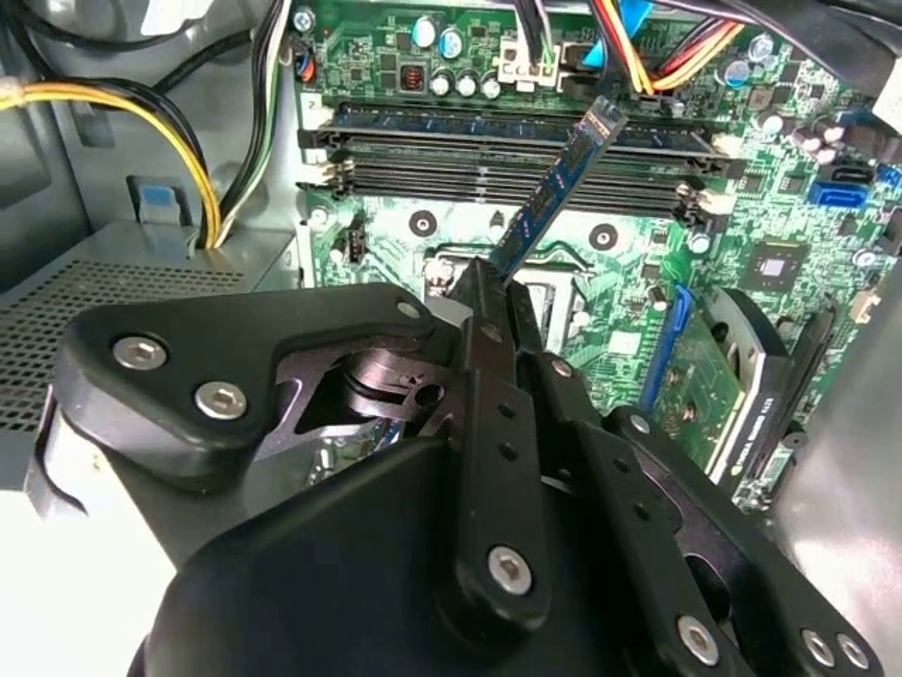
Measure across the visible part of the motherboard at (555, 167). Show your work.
Physical span ≈ 26.0 cm
Opposite edges: (296, 34), (863, 325)
Apparent span = √((863 − 296)² + (325 − 34)²) = 637 px
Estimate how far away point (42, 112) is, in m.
0.226
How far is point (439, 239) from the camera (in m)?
0.238
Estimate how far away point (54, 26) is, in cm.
21.2
